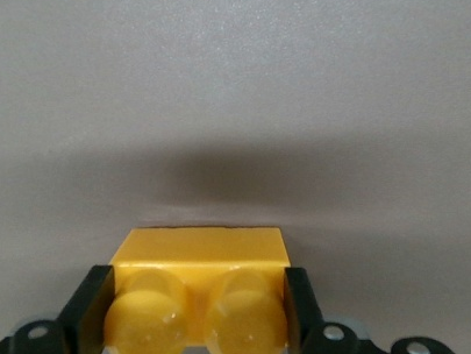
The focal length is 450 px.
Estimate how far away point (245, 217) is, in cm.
19.0
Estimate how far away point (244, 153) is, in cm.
18.9
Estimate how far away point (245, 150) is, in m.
0.189
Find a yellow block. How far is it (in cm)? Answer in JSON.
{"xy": [193, 287], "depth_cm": 14.8}
